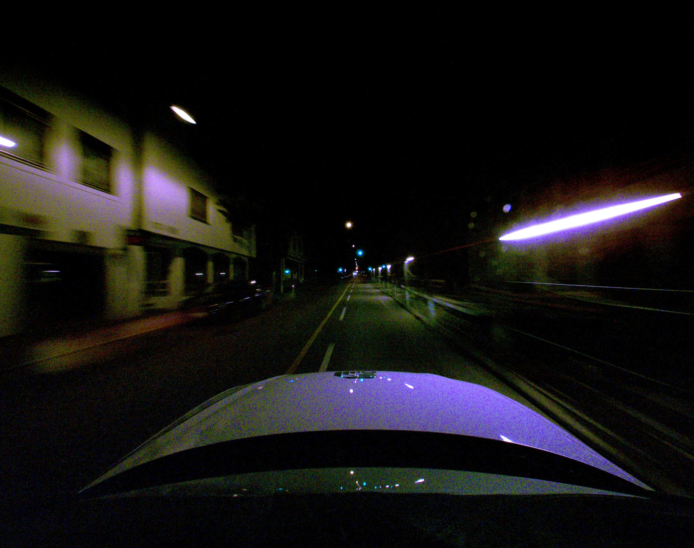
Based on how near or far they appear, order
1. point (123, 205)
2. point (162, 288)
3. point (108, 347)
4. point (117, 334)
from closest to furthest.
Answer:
1. point (108, 347)
2. point (117, 334)
3. point (123, 205)
4. point (162, 288)

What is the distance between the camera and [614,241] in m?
17.2

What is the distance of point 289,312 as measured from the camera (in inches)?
423

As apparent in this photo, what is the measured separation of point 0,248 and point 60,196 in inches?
77.7

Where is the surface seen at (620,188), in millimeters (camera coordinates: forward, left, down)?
(11845, -12257, -3785)

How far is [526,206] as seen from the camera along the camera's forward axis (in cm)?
1780

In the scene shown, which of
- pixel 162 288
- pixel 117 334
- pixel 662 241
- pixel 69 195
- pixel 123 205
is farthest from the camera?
pixel 662 241

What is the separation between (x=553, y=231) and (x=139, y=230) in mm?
21292

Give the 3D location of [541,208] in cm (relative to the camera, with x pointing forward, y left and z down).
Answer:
(1691, -1235, -415)

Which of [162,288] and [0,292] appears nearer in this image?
[0,292]

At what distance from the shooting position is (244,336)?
266 inches

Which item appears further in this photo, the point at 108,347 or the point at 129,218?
the point at 129,218

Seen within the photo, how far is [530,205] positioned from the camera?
58.3ft

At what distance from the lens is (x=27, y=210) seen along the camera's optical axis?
258 inches

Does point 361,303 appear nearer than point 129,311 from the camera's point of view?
No

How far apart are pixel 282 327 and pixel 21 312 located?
6.22 meters

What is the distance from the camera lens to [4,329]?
606 cm

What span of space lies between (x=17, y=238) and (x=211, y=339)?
17.3 feet

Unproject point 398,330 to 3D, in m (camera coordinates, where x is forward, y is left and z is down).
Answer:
(6.99, -1.25, 1.54)

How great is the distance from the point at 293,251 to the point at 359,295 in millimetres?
17150

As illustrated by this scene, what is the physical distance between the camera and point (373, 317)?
29.8 ft

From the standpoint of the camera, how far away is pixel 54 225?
7.01 m

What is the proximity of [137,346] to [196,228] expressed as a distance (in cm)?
807
